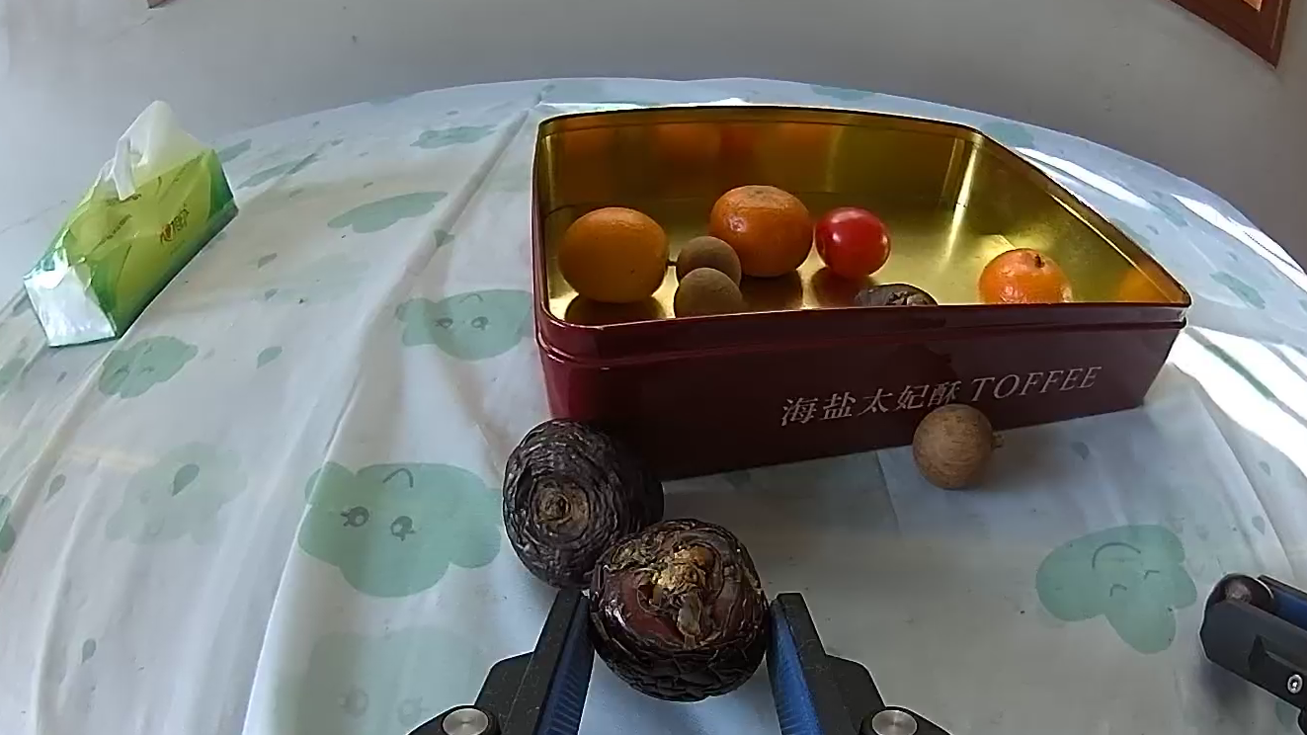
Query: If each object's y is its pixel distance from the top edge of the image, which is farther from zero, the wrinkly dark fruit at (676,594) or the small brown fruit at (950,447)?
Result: the wrinkly dark fruit
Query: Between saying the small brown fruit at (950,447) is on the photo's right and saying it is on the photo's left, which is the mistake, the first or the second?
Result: the second
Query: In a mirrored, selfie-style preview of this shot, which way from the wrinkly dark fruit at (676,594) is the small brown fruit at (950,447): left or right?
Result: left
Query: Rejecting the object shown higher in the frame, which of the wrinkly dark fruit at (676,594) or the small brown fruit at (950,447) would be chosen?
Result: the wrinkly dark fruit
